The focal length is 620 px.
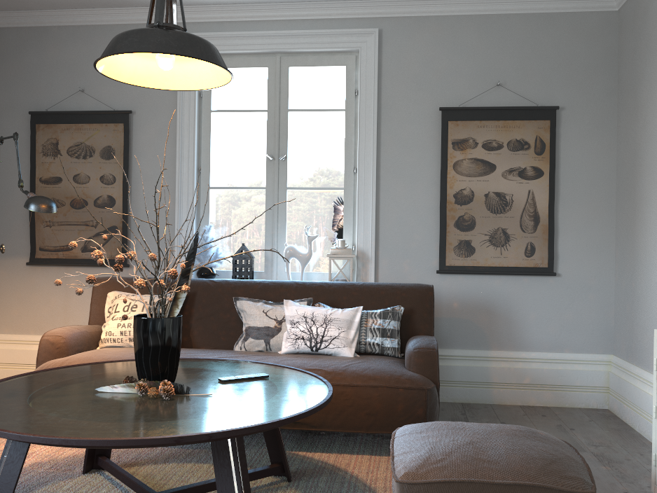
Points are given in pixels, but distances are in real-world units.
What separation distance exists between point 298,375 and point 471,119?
2385 mm

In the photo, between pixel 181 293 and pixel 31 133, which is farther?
pixel 31 133

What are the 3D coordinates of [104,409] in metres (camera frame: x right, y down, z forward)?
(-0.72, 0.52, 2.00)

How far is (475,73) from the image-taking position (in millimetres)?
4252

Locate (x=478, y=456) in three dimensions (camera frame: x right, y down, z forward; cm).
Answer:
(42, 60, 176)

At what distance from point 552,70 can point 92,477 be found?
367 centimetres

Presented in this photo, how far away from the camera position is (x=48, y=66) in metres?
4.64

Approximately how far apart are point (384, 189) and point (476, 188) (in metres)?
0.62

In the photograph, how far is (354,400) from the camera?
2.98 meters

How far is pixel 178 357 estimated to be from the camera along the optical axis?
7.67 feet

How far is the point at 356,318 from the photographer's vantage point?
11.4ft

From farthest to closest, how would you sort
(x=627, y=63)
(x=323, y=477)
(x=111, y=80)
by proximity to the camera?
1. (x=111, y=80)
2. (x=627, y=63)
3. (x=323, y=477)

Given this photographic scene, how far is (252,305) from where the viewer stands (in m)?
3.58

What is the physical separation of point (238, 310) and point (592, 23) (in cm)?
301

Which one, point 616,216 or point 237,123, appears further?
point 237,123

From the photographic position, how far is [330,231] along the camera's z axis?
441cm

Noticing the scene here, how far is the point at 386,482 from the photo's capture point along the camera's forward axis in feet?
8.82

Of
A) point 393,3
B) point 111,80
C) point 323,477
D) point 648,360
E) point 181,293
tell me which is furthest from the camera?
point 111,80

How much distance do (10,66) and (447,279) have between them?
141 inches

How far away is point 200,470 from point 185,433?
46.1 inches

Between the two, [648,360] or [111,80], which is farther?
[111,80]

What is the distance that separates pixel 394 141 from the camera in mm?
4313

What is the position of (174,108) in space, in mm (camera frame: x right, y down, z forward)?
(-1113, -996, 4513)
